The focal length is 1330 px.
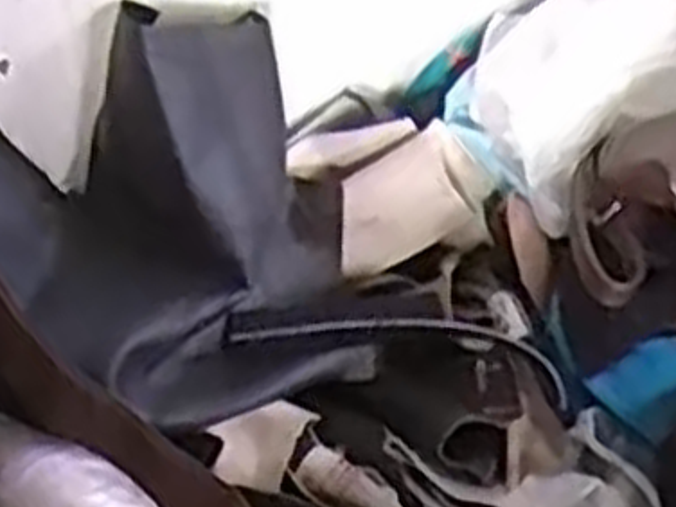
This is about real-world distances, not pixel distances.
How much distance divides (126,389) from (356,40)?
233 mm

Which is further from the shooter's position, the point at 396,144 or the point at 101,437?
the point at 396,144

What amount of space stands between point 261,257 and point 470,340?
0.410ft

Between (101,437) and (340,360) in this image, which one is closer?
(101,437)

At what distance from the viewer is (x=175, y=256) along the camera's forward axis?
707mm

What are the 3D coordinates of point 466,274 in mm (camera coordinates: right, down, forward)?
(78, 13, 802)

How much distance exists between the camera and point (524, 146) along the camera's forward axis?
28.62 inches

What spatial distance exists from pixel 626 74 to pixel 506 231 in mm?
110

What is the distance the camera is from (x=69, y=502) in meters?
0.68

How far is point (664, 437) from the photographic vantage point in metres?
0.69

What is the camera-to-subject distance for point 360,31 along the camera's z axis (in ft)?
2.47

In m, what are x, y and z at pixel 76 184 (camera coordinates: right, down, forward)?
(-0.143, -0.038, 0.740)

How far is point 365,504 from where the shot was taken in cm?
70.6

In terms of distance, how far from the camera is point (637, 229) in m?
0.70

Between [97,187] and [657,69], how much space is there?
317 mm

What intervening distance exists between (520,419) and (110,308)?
0.22 metres

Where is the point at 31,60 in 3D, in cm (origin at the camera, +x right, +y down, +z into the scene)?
(-15.4, -9.7, 68.4)

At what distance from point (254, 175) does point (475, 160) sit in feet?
0.41

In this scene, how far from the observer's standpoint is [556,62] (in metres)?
0.74

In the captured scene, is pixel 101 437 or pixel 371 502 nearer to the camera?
pixel 101 437

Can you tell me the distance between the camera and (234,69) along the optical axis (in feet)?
2.31
